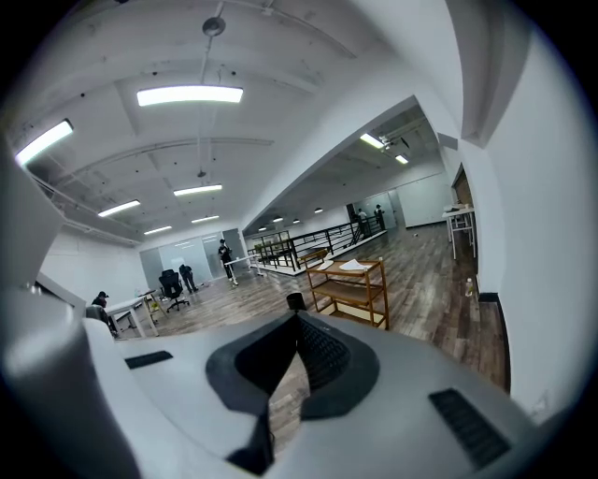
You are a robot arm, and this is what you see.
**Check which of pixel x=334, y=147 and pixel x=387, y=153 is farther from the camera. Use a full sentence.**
Given pixel x=334, y=147 and pixel x=387, y=153, the farther one from the lens is pixel x=387, y=153.

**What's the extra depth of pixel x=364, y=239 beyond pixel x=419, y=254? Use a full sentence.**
The depth of pixel x=364, y=239 minus the depth of pixel x=419, y=254 comes out to 3.40 metres.

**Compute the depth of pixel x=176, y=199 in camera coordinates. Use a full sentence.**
In this image, the depth of pixel x=176, y=199 is roughly 4.32 metres.

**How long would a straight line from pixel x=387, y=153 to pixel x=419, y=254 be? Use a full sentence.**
Between pixel x=387, y=153 and pixel x=419, y=254, the distance is 3.22 metres.

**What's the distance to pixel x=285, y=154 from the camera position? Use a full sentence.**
Pixel x=285, y=154 sits 2.78 metres from the camera.

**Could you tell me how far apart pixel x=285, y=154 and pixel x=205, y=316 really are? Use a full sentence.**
Pixel x=285, y=154 and pixel x=205, y=316 sit about 3.73 metres from each other.

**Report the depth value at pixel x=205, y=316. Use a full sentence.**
The z-distance from the camera to pixel x=205, y=316 is 2.31 metres.

